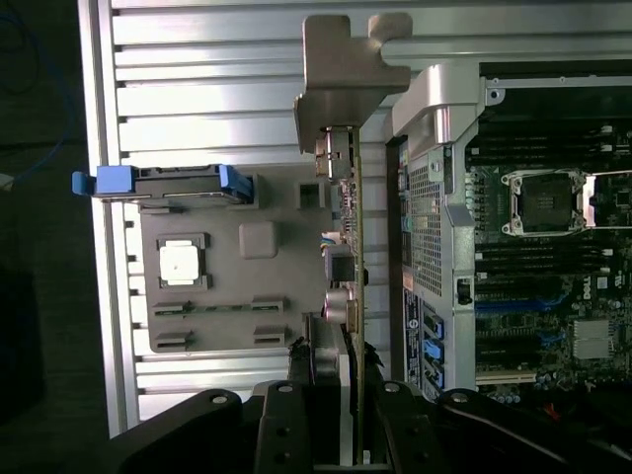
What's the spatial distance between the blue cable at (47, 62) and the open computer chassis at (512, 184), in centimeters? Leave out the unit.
146.3
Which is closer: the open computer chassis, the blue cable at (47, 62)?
open computer chassis
